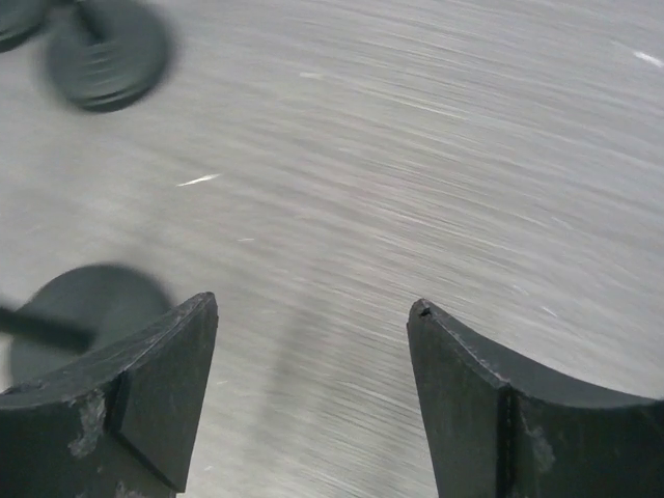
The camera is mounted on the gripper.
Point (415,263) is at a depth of 12 inches.
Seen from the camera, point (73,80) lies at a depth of 14 inches.
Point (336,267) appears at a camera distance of 12 inches.
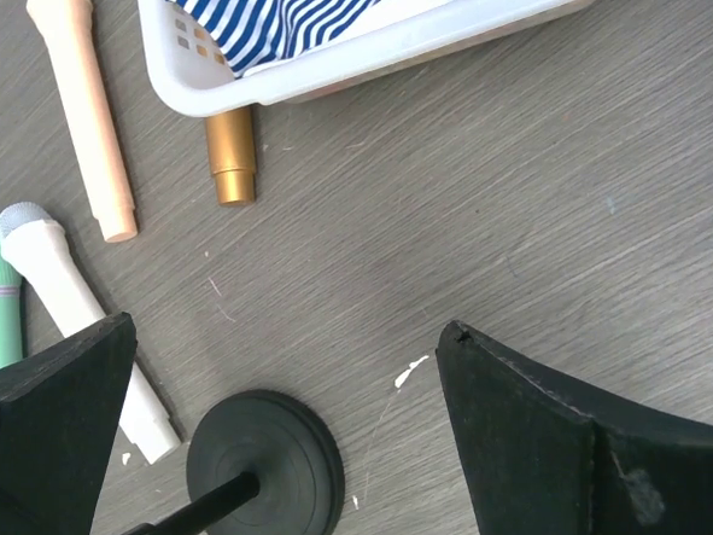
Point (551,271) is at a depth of 12 inches.
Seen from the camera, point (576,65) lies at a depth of 12 inches.
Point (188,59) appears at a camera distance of 11 inches.
